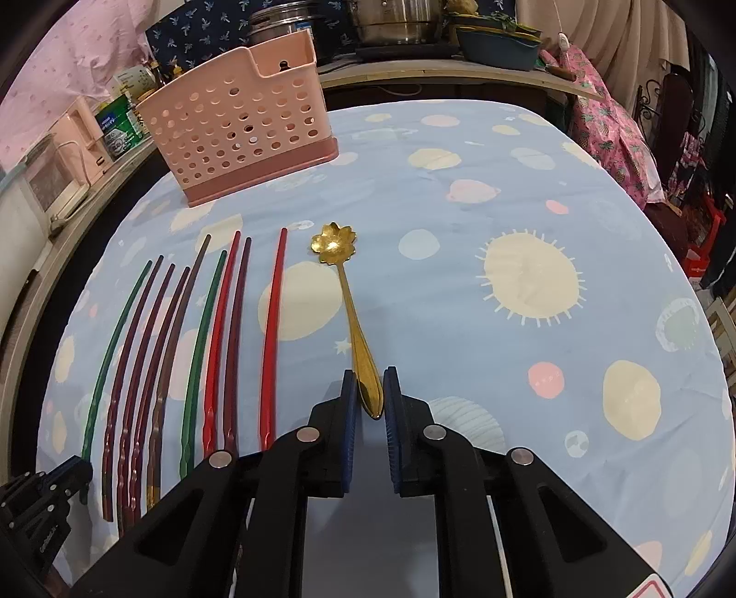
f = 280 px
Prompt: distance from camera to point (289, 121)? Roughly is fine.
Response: 0.22 m.

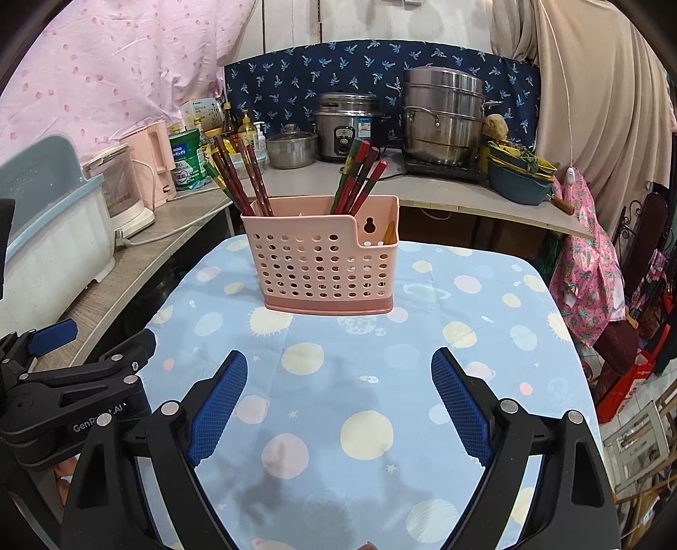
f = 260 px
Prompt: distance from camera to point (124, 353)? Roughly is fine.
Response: 0.10 m.

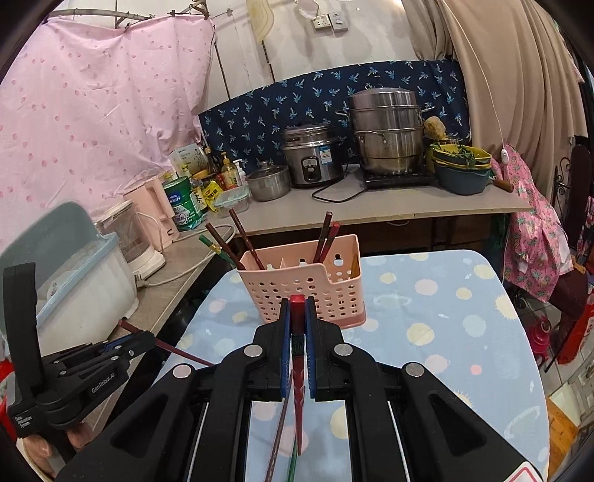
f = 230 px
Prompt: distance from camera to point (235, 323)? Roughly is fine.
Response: 0.44 m.

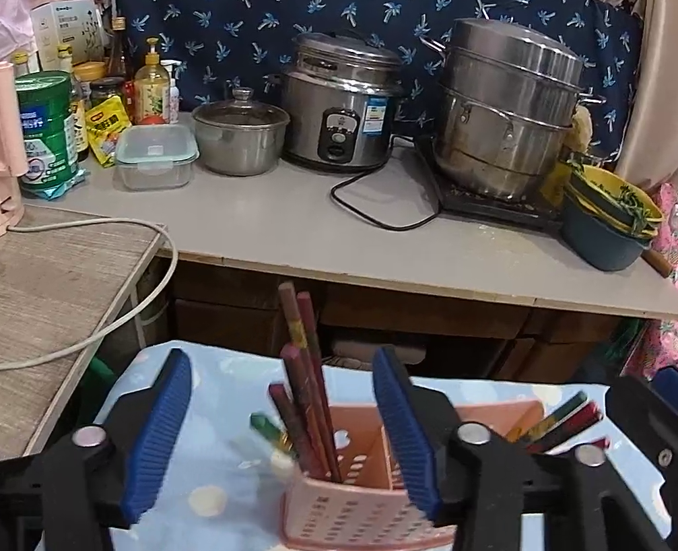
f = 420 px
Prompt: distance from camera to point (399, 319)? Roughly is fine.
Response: 0.75 m.

